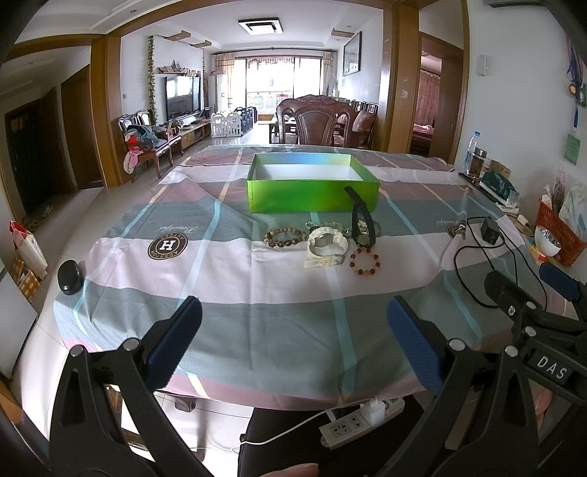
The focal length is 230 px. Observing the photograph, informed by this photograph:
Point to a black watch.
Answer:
[361,220]

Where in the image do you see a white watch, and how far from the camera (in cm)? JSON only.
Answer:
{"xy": [325, 246], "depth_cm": 37.4}

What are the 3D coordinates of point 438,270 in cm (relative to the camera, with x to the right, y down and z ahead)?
(25.3, 6.7, 33.4)

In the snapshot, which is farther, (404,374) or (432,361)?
(404,374)

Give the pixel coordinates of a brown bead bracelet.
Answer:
(284, 237)

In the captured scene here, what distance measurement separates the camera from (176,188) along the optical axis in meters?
0.563

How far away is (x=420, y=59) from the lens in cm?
161.6

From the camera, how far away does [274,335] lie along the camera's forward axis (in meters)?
0.243

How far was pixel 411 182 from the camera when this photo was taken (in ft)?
2.165

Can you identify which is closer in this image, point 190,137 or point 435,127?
point 435,127

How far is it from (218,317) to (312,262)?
0.161m

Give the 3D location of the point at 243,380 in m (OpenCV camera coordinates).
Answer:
(-0.053, 0.154, 0.194)

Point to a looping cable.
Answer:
[457,264]

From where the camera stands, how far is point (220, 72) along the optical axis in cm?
471.7

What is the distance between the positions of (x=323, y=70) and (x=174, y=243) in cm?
622.9

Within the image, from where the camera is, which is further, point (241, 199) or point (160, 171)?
point (160, 171)

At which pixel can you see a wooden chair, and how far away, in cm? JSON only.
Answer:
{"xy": [317, 121], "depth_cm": 117.7}

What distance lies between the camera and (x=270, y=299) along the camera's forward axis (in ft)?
0.944

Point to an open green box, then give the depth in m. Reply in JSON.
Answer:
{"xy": [312, 191], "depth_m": 0.443}

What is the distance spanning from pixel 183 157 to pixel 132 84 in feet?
5.463

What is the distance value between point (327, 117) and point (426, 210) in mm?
900

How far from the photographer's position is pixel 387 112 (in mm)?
2090

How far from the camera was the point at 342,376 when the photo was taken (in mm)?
201
